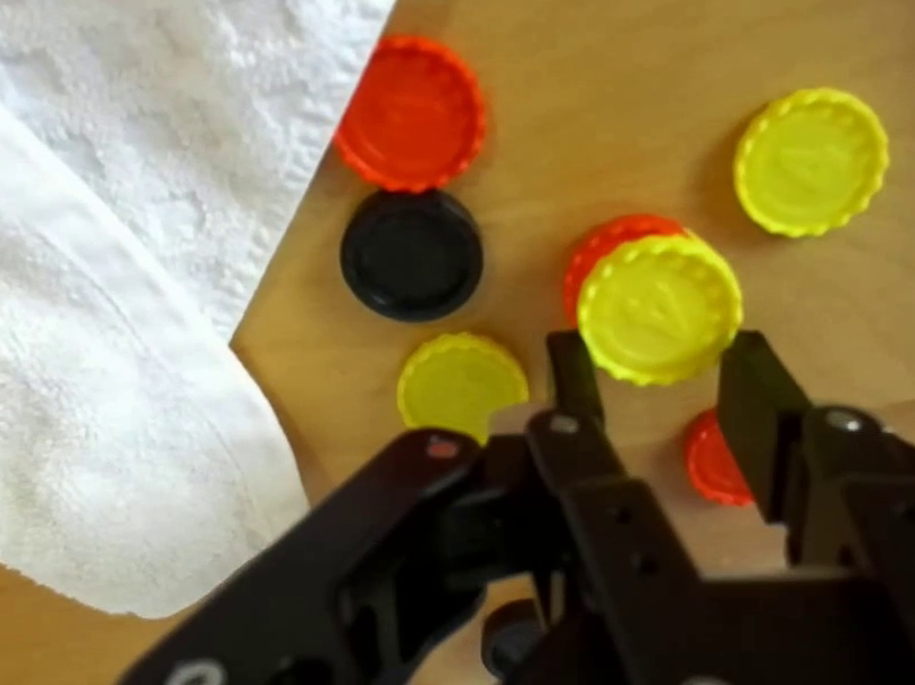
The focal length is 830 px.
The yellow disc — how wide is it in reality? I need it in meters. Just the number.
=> 0.032
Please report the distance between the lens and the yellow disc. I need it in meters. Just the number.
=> 0.163
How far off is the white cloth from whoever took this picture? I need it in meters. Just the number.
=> 0.168
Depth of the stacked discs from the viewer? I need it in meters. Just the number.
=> 0.174
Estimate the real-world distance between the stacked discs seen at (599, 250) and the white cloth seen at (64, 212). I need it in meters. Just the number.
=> 0.109
